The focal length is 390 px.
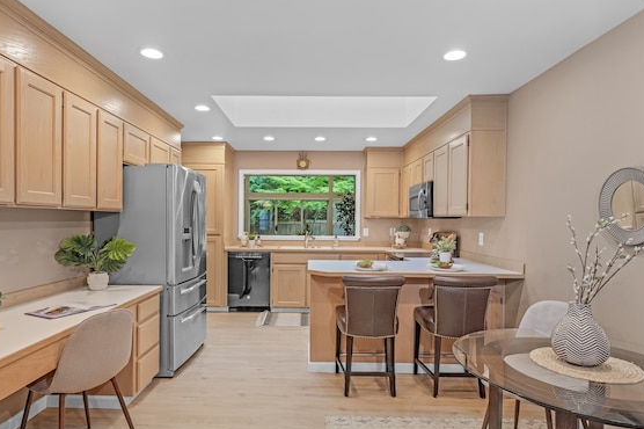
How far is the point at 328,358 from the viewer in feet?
11.3

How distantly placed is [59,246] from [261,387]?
187 centimetres

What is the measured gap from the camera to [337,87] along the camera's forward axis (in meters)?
3.22

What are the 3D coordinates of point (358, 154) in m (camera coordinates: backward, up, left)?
(-6.29, 0.95, -0.58)

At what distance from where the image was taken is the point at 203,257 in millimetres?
3810

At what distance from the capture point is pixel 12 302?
2284mm

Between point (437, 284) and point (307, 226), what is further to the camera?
point (307, 226)

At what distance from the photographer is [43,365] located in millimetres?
1745

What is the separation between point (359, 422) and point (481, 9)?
2574 millimetres

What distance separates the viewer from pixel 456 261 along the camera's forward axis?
4.12 metres

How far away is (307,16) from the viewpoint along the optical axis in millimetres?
2152

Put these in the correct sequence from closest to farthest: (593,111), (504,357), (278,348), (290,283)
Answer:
(504,357) < (593,111) < (278,348) < (290,283)

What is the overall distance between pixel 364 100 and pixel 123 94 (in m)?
2.67

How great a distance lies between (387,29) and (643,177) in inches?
61.6

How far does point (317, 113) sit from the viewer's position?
4662 mm

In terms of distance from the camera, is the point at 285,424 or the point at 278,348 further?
the point at 278,348

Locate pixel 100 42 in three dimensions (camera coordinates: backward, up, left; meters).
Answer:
(-2.43, 1.09, 1.41)

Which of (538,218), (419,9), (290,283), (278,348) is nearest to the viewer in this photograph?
(419,9)

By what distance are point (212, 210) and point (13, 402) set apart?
338cm

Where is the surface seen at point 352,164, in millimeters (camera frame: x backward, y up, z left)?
(-6277, 803, -484)

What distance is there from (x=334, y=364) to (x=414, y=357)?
71 cm

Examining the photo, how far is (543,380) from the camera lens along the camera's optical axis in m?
1.45

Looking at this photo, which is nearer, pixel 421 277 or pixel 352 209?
pixel 421 277
